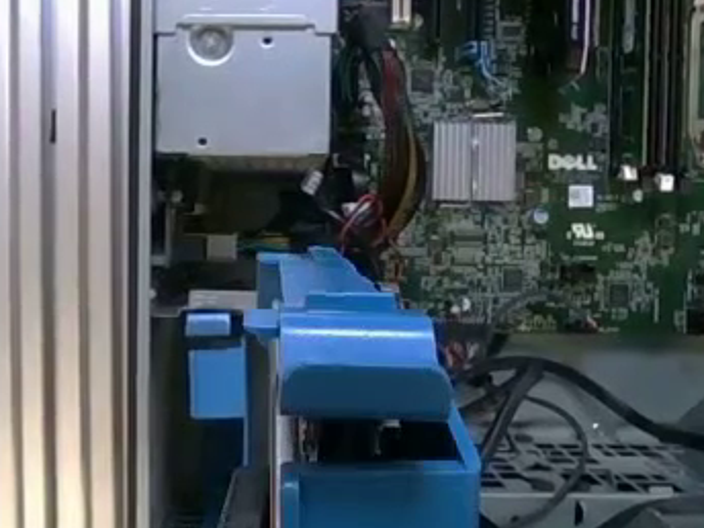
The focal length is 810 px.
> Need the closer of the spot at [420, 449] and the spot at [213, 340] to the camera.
the spot at [420, 449]
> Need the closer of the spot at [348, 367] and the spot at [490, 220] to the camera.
the spot at [348, 367]
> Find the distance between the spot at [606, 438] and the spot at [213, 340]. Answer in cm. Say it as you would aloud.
twenty-six centimetres
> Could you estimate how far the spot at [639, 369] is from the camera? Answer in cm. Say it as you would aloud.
forty-seven centimetres
